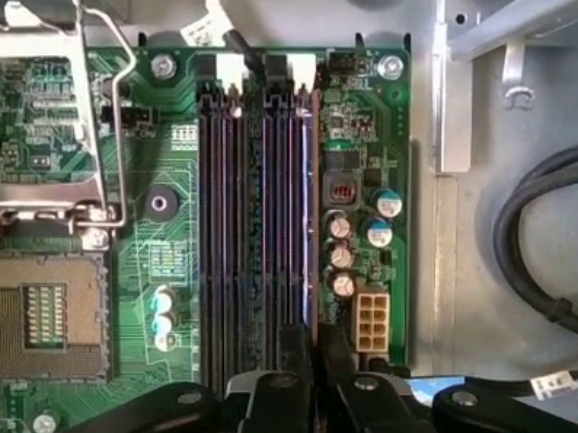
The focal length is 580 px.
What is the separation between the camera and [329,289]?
18.1 cm

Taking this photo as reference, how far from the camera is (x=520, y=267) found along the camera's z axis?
201 mm

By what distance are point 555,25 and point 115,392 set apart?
6.94 inches

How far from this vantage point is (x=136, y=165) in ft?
0.597

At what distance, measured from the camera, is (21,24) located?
15.2cm

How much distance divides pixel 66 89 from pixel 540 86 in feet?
0.519

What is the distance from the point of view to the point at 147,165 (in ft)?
0.598

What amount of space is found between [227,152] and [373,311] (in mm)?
66

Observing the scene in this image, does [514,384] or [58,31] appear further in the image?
[514,384]

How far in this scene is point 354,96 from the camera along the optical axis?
18.3 centimetres

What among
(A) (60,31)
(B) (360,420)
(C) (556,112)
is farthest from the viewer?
(C) (556,112)

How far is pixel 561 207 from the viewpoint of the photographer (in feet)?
0.669

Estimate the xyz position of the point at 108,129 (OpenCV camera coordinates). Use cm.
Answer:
(-5.7, -2.8, 18.0)

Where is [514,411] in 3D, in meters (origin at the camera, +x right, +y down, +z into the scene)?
(0.041, 0.036, 0.107)

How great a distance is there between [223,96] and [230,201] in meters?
0.032

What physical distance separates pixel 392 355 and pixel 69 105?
0.132m

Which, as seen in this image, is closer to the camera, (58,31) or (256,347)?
(58,31)

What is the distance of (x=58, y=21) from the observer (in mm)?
157

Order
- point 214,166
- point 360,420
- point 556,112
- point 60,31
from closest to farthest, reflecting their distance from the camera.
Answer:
point 360,420 → point 60,31 → point 214,166 → point 556,112

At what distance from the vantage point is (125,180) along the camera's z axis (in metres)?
0.181

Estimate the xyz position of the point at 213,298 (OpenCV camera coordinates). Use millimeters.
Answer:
(-24, 26, 182)

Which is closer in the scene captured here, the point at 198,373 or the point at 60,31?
the point at 60,31

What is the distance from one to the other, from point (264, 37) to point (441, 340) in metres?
0.121
